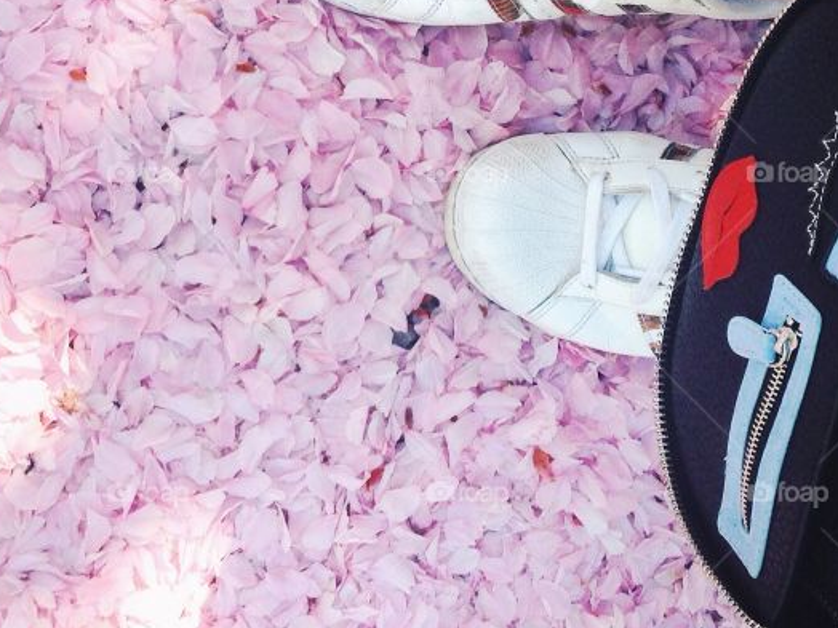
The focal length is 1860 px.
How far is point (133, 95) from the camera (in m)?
0.866
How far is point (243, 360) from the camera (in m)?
0.870
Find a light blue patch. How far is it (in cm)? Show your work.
Location: (776, 427)
Edge pixels: (747, 571), (786, 277)
Apparent span = √((786 - 747)² + (571 - 277)²) = 297 px
Actual span ≈ 10.7 cm
Distance from the camera = focal length · actual span / apparent span = 1860 · 10.7 / 297 = 67.0 cm
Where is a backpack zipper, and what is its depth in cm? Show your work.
Location: (768, 406)
Edge pixels: (742, 523), (792, 315)
Apparent span = √((792 - 742)² + (523 - 315)²) = 214 px
Actual span ≈ 7.6 cm
Distance from the camera = focal length · actual span / apparent span = 1860 · 7.6 / 214 = 66.1 cm
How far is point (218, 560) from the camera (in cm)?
86.4
